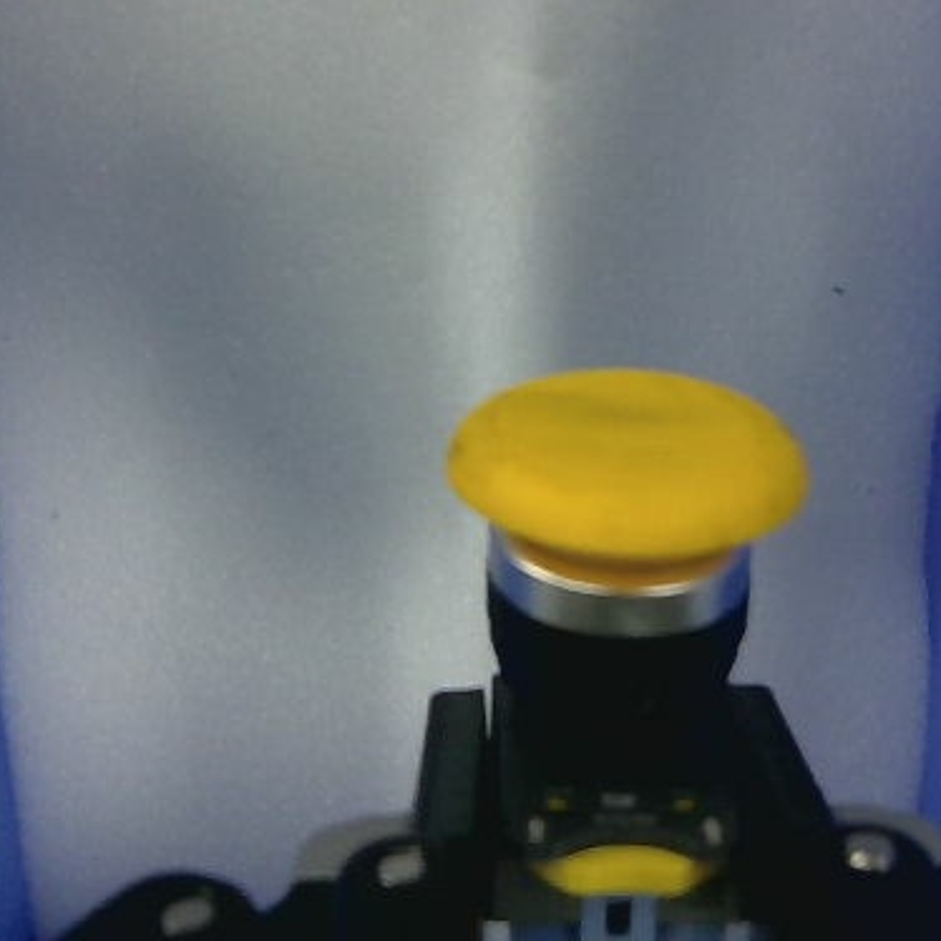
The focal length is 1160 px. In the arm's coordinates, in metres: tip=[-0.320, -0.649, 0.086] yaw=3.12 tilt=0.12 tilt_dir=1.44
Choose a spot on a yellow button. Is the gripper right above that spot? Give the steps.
Yellow button: pixel (630, 489)
Where the gripper would land: (580, 558)
Offset right in the image: about 0.001 m
Offset up in the image: about 0.048 m
Image right, in the arm's axes = (cos(yaw), sin(yaw)) = (cos(3.12), sin(3.12)) = (-1.000, 0.022)
Image up, in the arm's axes = (-sin(yaw), cos(yaw)) = (-0.022, -1.000)
Move = offset right * image right + offset up * image up = 0.001 * (-1.000, 0.022) + 0.048 * (-0.022, -1.000) = (-0.002, -0.048) m
Goal = tip + move = (-0.320, -0.649) + (-0.002, -0.048) = (-0.322, -0.697) m
Distance to move = sqrt((-0.002)^2 + (-0.048)^2) = 0.048 m
Lined up (within 0.02 m)? 0.048 >= 0.02, so no
